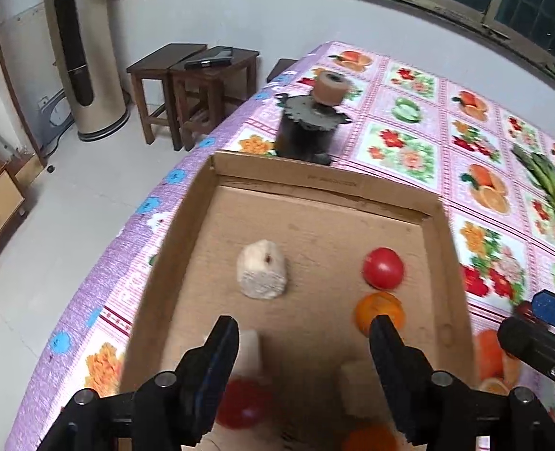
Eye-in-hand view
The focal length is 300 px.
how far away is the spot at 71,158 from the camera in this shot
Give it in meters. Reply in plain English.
The spot at 71,158 sits 1.438 meters from the camera.
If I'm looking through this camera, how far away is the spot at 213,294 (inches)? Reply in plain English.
Measured from the camera, the spot at 213,294 is 7.8 inches away.
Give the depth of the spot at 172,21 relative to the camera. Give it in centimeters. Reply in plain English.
Seen from the camera, the spot at 172,21 lies at a depth of 126.1 centimeters.
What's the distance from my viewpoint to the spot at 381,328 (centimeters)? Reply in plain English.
The range from the camera to the spot at 381,328 is 10.2 centimeters.
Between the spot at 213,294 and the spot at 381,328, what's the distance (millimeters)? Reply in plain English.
The real-world distance between the spot at 213,294 and the spot at 381,328 is approximately 128 millimeters.
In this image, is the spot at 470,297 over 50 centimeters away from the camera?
no
